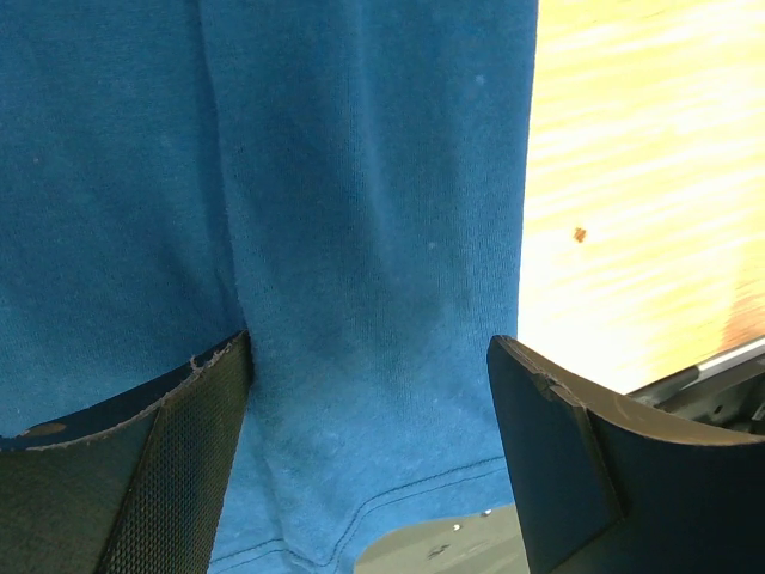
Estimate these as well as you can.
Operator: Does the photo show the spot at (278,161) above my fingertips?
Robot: Yes.
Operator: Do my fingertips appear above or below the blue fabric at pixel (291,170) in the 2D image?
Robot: In the 2D image, the fingertips are below the blue fabric at pixel (291,170).
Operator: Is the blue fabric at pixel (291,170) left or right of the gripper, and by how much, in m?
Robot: I'd say 0.022 m to the left.
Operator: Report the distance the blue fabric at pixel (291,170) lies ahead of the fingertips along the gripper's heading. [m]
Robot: 0.026 m from the fingertips.
